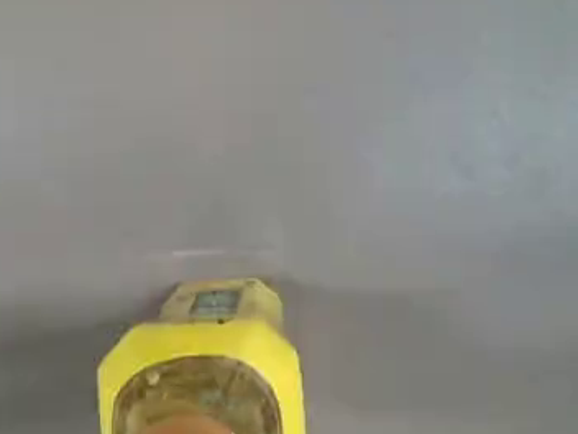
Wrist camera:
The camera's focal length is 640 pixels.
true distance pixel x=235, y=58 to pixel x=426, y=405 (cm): 21.7
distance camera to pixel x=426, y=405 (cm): 35.2
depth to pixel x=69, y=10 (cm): 34.7
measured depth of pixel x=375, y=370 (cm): 35.1
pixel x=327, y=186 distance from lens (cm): 35.3
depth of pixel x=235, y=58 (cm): 35.2
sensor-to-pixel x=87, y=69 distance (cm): 34.7
